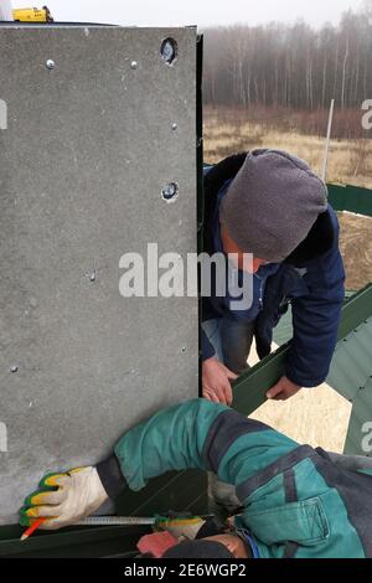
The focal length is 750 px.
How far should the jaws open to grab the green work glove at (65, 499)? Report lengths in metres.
around 0.11 m
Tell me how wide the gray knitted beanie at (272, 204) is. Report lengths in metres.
around 0.23 m
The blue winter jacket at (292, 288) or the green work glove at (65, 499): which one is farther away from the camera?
the blue winter jacket
